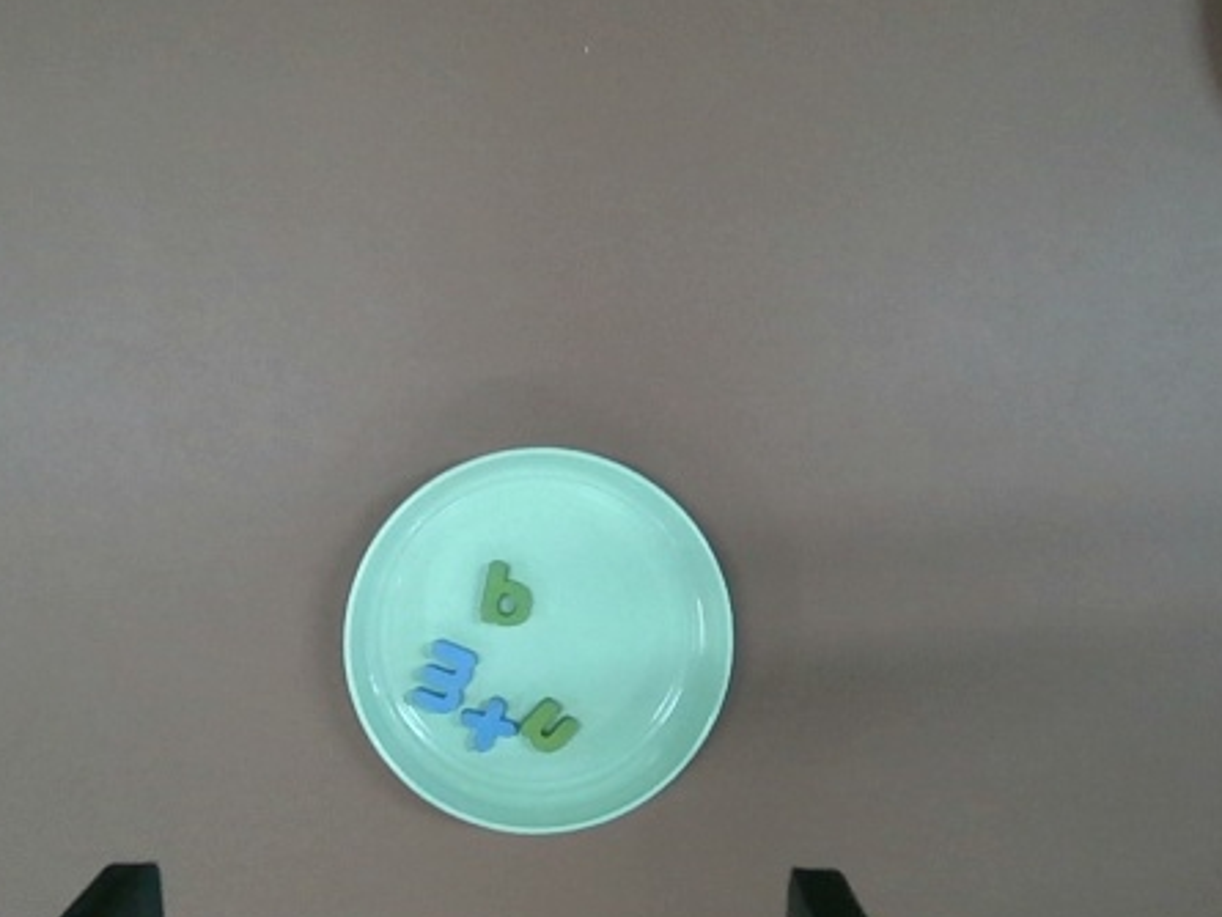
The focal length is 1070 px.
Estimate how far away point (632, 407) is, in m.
0.57
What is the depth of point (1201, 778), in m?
0.60
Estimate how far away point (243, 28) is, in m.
0.54
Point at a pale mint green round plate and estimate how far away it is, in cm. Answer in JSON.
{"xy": [542, 619], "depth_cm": 56.7}
